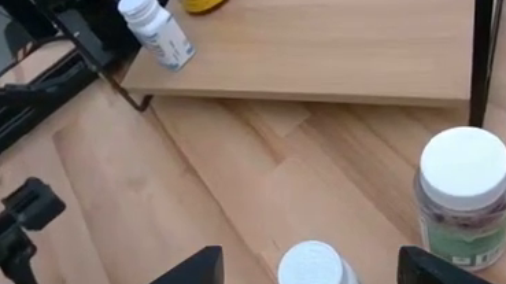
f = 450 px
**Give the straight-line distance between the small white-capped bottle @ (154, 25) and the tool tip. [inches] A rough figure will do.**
17 in.

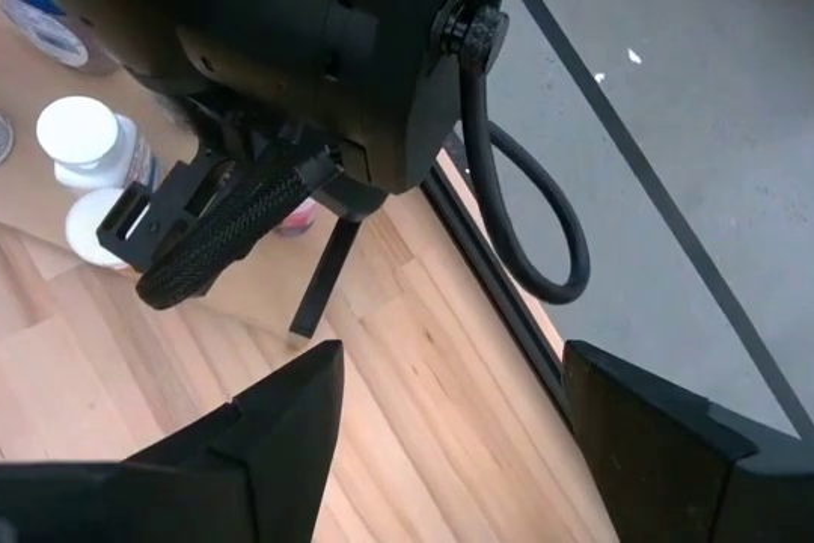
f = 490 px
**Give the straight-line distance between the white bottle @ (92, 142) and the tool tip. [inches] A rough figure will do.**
10 in.

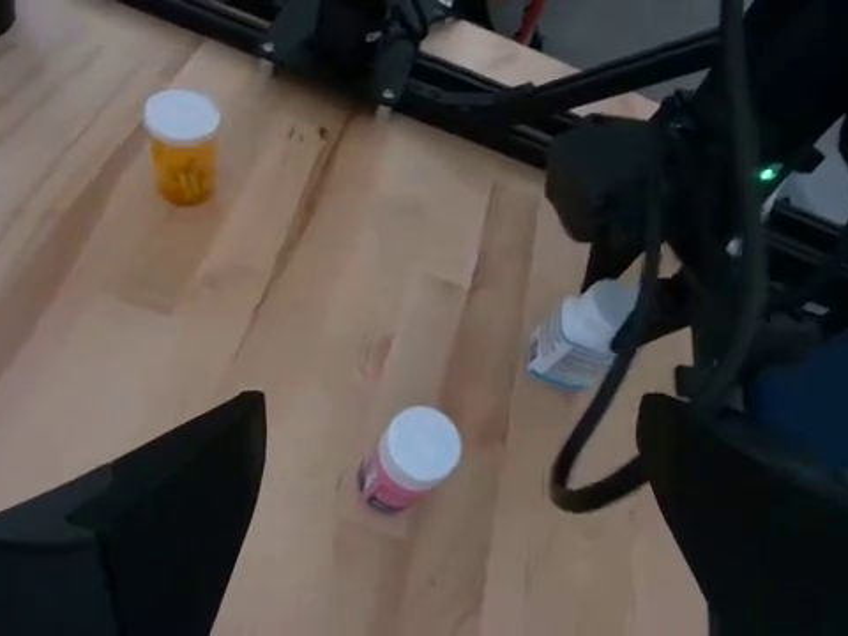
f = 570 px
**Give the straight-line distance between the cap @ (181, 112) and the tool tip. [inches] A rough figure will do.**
13 in.

